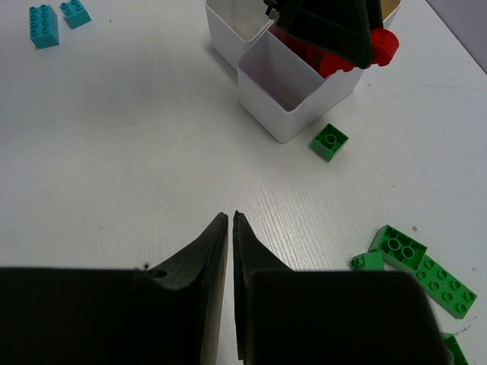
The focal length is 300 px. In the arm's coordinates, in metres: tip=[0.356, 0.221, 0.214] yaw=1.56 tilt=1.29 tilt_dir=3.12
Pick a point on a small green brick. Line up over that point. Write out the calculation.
Small green brick: pixel (442, 287)
Where the gripper would land: (234, 271)
Error right in the picture ≈ 0.222 m
Error up in the picture ≈ -0.018 m
Picture right, in the arm's axes = (cos(yaw), sin(yaw)) = (cos(1.56), sin(1.56)) = (0.011, 1.000)
Picture up, in the arm's axes = (-sin(yaw), cos(yaw)) = (-1.000, 0.011)
Move = error right · picture right + error up · picture up = 0.222 · (0.011, 1.000) + (-0.018) · (-1.000, 0.011) = (0.020, 0.222) m
New position = tip + move = (0.356, 0.221) + (0.020, 0.222) = (0.376, 0.443) m
Distance to move = √(0.020² + 0.222²) = 0.223 m
Lined up to begin with (within 0.02 m)? 0.223 ≥ 0.02, so no
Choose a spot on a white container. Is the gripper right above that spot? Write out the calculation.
White container: pixel (284, 94)
Where the gripper would land: (234, 271)
Error right in the picture ≈ 0.063 m
Error up in the picture ≈ 0.221 m
Picture right, in the arm's axes = (cos(yaw), sin(yaw)) = (cos(1.56), sin(1.56)) = (0.011, 1.000)
Picture up, in the arm's axes = (-sin(yaw), cos(yaw)) = (-1.000, 0.011)
Move = error right · picture right + error up · picture up = 0.063 · (0.011, 1.000) + 0.221 · (-1.000, 0.011) = (-0.220, 0.065) m
New position = tip + move = (0.356, 0.221) + (-0.220, 0.065) = (0.136, 0.286) m
Distance to move = √((-0.220)² + 0.065²) = 0.229 m
Lined up (within 0.02 m)? 0.229 ≥ 0.02, so no
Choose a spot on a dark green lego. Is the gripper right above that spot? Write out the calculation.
Dark green lego: pixel (330, 140)
Where the gripper would land: (234, 271)
Error right in the picture ≈ 0.118 m
Error up in the picture ≈ 0.158 m
Picture right, in the arm's axes = (cos(yaw), sin(yaw)) = (cos(1.56), sin(1.56)) = (0.011, 1.000)
Picture up, in the arm's axes = (-sin(yaw), cos(yaw)) = (-1.000, 0.011)
Move = error right · picture right + error up · picture up = 0.118 · (0.011, 1.000) + 0.158 · (-1.000, 0.011) = (-0.157, 0.120) m
New position = tip + move = (0.356, 0.221) + (-0.157, 0.120) = (0.199, 0.341) m
Distance to move = √((-0.157)² + 0.120²) = 0.198 m
Lined up (within 0.02 m)? 0.198 ≥ 0.02, so no
